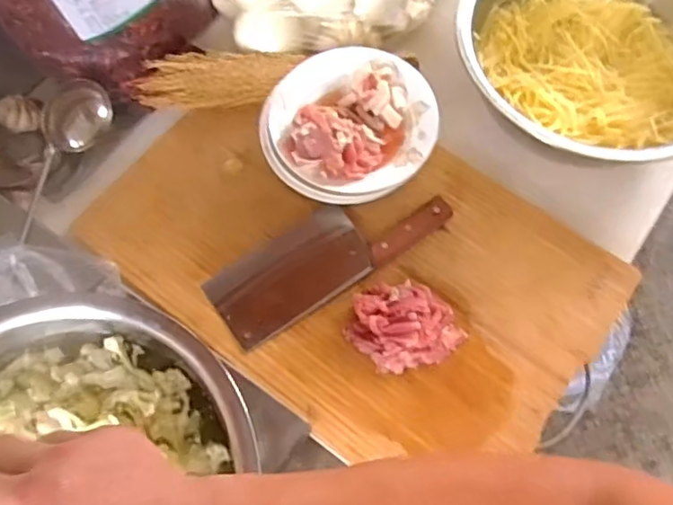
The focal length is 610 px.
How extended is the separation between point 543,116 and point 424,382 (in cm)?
37.7

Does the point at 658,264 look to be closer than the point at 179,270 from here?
No

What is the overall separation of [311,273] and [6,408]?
0.337 meters

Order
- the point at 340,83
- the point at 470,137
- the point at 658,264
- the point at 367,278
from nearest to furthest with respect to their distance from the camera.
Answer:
the point at 367,278
the point at 340,83
the point at 470,137
the point at 658,264

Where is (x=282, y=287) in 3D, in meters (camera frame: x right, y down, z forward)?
(-0.063, 0.042, 0.714)

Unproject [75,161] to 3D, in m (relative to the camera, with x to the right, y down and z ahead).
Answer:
(-0.366, -0.128, 0.854)

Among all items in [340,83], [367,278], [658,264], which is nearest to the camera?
[367,278]

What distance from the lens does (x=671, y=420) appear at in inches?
57.27

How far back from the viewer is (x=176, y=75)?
2.579ft

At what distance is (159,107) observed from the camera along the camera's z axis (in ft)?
2.644

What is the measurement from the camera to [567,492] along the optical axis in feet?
1.027

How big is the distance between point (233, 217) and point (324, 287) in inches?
5.81

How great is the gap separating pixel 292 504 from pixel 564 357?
0.452 m

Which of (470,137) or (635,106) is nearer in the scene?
(635,106)

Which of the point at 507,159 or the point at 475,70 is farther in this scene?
the point at 507,159

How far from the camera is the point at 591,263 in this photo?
733 mm

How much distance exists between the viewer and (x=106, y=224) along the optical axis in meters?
0.738

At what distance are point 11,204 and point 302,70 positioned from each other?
15.94 inches

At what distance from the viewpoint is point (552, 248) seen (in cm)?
74.3

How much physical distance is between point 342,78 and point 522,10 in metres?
0.297

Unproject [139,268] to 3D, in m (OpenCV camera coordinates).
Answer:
(-0.235, 0.019, 0.727)

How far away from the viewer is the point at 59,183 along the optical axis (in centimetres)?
82.7

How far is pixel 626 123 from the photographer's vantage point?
784 millimetres
